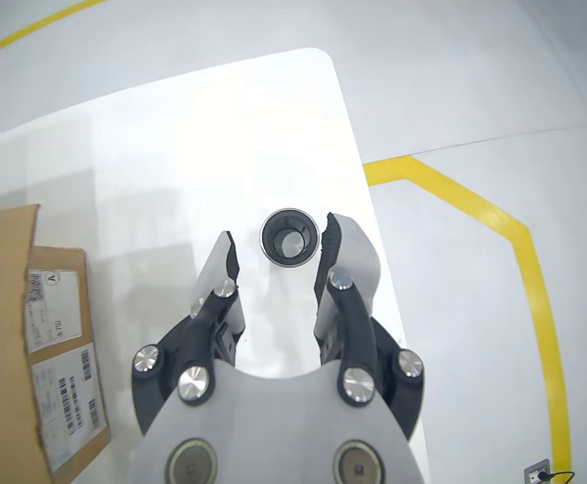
How far into the scene is the spot at pixel column 371, row 23, counting from the camera? Along the camera's viewing axis, the spot at pixel column 371, row 23 is 103.7 cm out.
At what distance from the camera does the spot at pixel column 172, row 63 appear? Looking through the camera, the spot at pixel column 172, row 63 is about 106.3 cm away.
Compute the depth of the spot at pixel column 436, row 218 in camera coordinates. The spot at pixel column 436, row 218 lies at roughly 82.8 cm from the camera.
The spot at pixel column 63, row 340: more than 9 cm from the lens or not? yes
